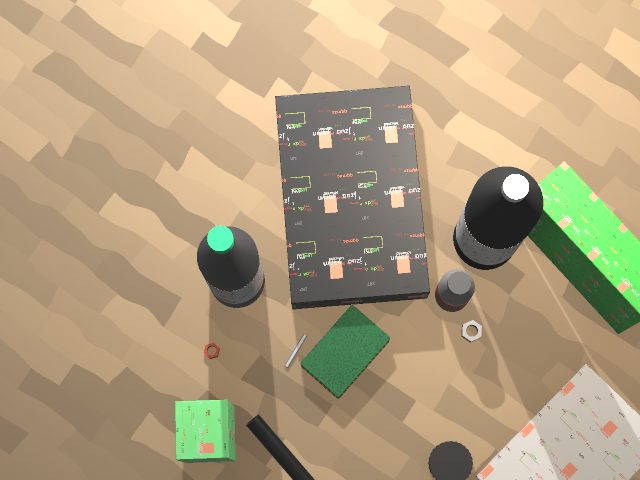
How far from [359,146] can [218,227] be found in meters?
0.338

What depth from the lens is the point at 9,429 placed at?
1814mm

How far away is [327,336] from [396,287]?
11.4 centimetres

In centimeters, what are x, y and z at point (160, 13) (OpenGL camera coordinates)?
(-22.8, 32.3, -192.6)

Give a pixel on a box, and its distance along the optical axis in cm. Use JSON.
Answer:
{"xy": [205, 431], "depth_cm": 168.5}

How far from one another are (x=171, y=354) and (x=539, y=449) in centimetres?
51.0

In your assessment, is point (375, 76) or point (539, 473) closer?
point (539, 473)

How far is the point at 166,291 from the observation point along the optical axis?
6.067 ft

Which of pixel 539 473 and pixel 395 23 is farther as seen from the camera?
pixel 395 23

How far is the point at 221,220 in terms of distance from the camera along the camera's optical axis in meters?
1.868

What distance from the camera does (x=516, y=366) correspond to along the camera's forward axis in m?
1.827

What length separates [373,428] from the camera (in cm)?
181.2

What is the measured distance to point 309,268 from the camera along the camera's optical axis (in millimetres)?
1796

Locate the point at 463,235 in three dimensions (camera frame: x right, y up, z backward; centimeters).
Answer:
(18.6, 0.6, -175.2)

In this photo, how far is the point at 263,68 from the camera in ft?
6.265

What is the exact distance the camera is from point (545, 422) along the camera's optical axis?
70.79 inches

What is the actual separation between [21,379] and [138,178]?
318 millimetres

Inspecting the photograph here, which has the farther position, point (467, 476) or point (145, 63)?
point (145, 63)
